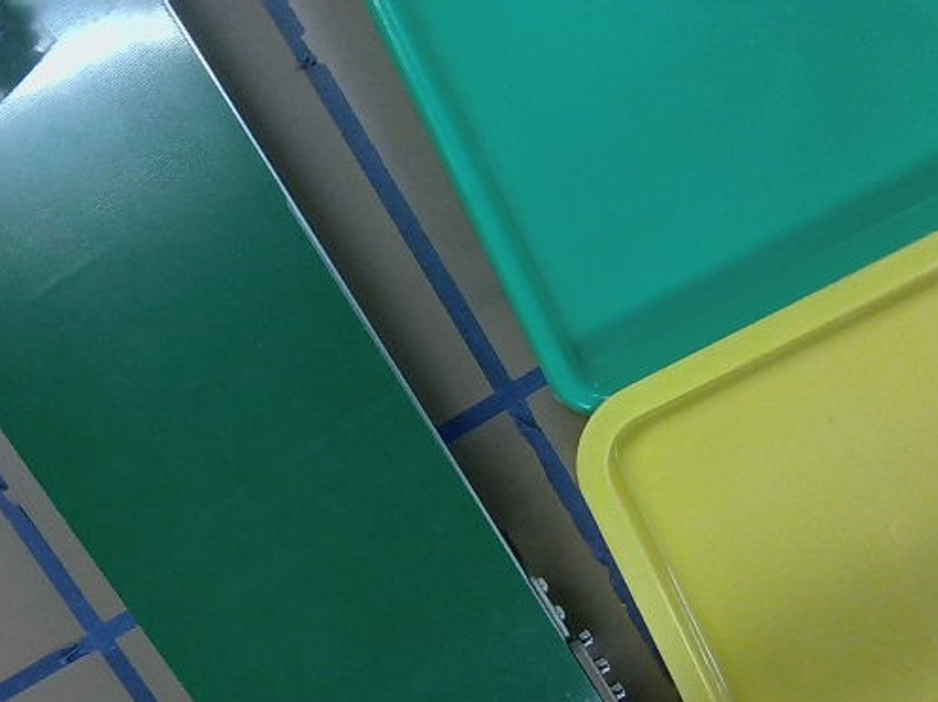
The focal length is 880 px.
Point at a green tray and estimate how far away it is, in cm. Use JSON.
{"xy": [93, 236], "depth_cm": 34.2}
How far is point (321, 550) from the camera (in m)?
0.36
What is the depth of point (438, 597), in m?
0.37
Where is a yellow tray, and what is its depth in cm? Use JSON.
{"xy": [776, 482], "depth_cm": 42.5}
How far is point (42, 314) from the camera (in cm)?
34.7
